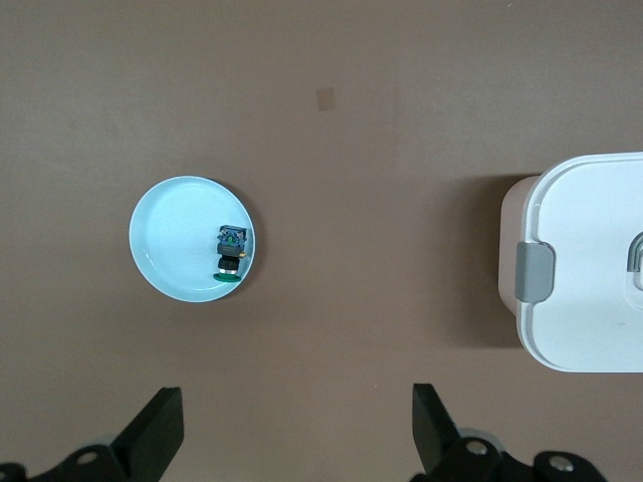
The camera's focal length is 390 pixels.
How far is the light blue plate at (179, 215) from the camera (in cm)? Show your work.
Physical size ≈ 18.4 cm
Edges: (192, 177), (192, 301)
Size in pixels = 301 - 177 = 124 px
Depth = focal length * physical size / size in pixels = 390 * 18.4 / 124 = 57.9 cm
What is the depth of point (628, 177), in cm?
38.6
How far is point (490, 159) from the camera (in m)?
0.536
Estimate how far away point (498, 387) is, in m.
0.594
